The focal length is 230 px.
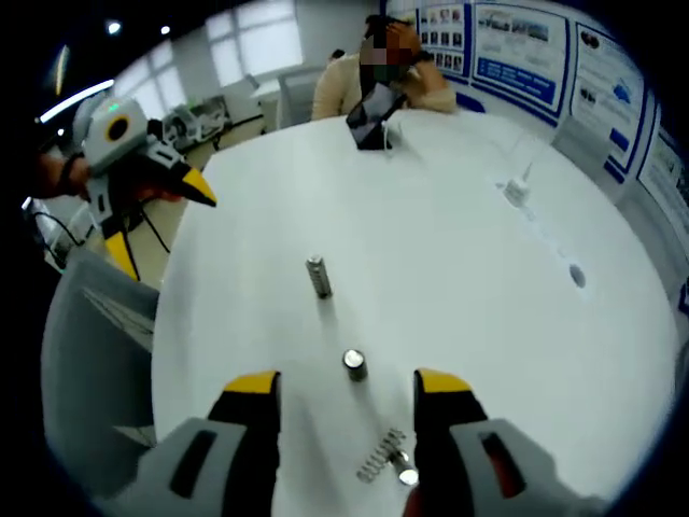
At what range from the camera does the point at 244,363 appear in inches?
7.50

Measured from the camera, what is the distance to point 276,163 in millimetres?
423

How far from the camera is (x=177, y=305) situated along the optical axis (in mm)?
236

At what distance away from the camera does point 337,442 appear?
0.474ft

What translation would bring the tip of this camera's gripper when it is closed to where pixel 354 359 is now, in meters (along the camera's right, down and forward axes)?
(0.000, -0.003, 0.009)

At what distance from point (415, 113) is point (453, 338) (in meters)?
0.691

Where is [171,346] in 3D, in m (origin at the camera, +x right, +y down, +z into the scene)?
(-0.215, 0.097, 0.201)

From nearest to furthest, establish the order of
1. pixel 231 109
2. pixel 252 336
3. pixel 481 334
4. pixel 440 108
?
pixel 481 334 → pixel 252 336 → pixel 440 108 → pixel 231 109

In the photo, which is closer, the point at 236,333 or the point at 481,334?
the point at 481,334

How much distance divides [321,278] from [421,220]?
163 millimetres

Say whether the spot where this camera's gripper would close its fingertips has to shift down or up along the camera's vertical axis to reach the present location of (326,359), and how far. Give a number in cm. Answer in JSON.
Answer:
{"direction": "down", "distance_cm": 2.1}

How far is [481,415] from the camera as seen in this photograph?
6.0cm

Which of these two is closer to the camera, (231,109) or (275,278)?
(275,278)

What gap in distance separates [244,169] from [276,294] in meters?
0.347

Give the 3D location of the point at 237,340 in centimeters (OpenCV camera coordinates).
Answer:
(-11.4, 7.7, 20.5)

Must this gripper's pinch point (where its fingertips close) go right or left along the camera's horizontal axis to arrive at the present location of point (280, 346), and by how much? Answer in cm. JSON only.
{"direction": "left", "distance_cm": 6.9}

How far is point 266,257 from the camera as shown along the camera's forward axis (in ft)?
0.879

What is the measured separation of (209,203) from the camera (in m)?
0.189

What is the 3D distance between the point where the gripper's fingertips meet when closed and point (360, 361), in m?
0.010

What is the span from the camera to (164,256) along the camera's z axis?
1466mm

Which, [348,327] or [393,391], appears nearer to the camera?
[393,391]

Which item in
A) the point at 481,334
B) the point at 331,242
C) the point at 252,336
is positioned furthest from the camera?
the point at 331,242

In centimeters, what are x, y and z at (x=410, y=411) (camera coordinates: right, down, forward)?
(5.2, 12.1, 15.5)

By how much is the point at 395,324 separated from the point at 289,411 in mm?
127

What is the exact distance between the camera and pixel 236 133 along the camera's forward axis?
298.1 cm

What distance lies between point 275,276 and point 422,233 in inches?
7.29

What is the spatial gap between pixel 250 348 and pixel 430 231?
0.248 m
